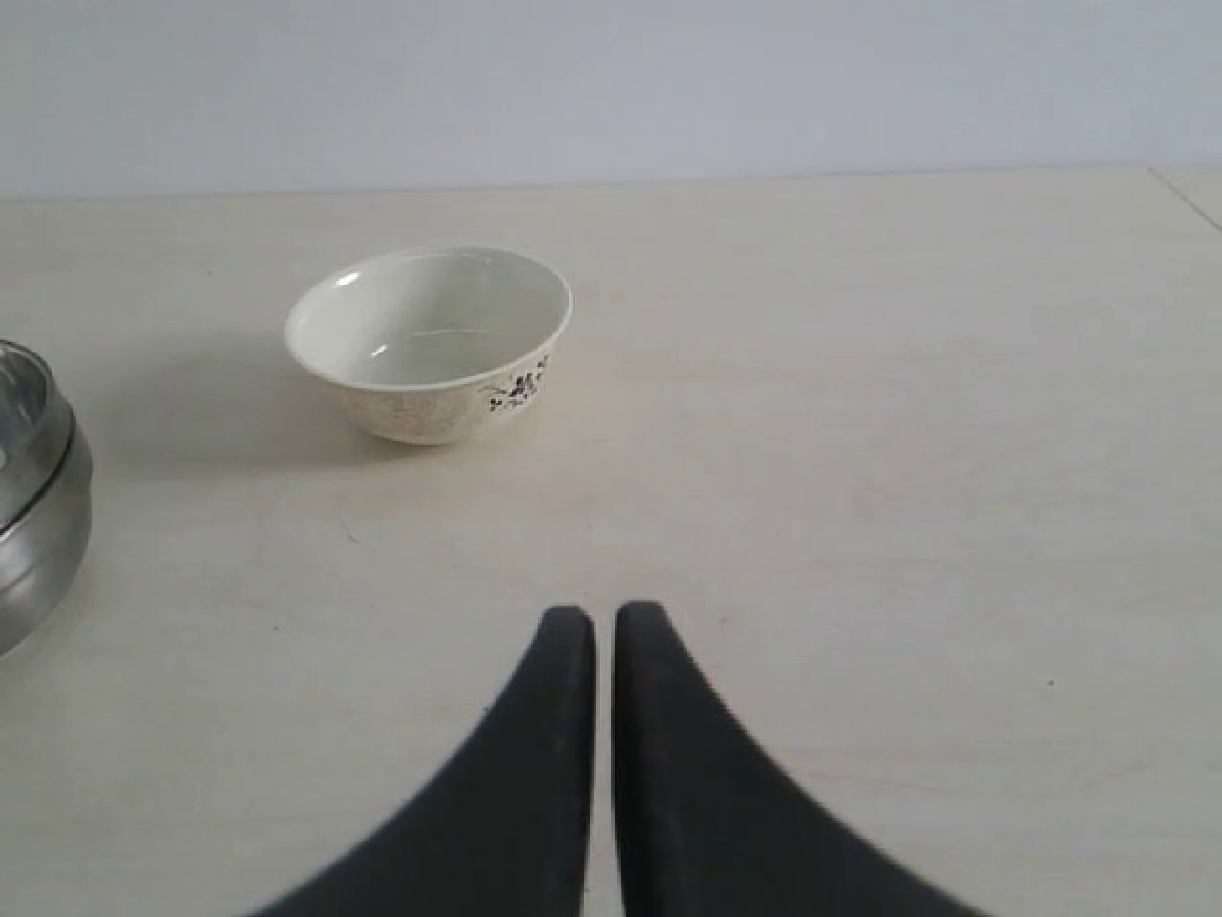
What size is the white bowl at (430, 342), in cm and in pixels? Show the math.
True span ≈ 11.0 cm
Opposite edges: (289, 346), (552, 346)
Apparent span = 552 − 289 = 263 px
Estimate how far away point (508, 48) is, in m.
0.616
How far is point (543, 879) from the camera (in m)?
0.062
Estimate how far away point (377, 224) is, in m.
0.626
